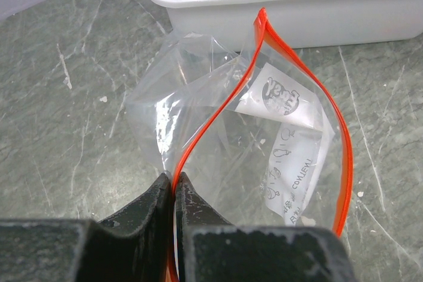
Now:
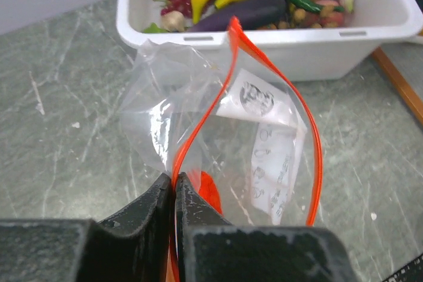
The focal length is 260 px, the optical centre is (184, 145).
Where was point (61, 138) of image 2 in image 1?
[88, 113]
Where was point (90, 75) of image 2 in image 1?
[117, 46]
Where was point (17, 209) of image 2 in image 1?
[46, 185]
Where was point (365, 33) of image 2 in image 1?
out of view
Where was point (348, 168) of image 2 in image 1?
[421, 149]
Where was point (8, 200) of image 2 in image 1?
[37, 175]
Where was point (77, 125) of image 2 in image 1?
[105, 99]
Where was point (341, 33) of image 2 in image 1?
out of view
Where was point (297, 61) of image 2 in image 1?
[361, 16]
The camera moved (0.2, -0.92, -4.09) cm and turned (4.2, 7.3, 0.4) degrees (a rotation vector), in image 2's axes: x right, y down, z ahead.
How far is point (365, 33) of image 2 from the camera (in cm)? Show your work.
In image 1: out of view, so can't triangulate
Depth by eye ≈ 34.2 cm
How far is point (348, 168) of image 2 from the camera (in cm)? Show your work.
In image 1: (421, 149)
Lens distortion: small
Without the rotation = (421, 149) rotated by (-4.2, -7.3, -0.4) degrees = (367, 165)
Shift in x = 367 − 348 = 19 px
Pixels from centre = 367 − 184 = 183 px
Depth = (focal length × move right − pixels from centre × move ahead) ÷ shift = (260 × 0.2 − 183 × (-4.09)) ÷ 19 = (52 − (-748.47)) ÷ 19 = 800.47 ÷ 19 = 42.1 cm
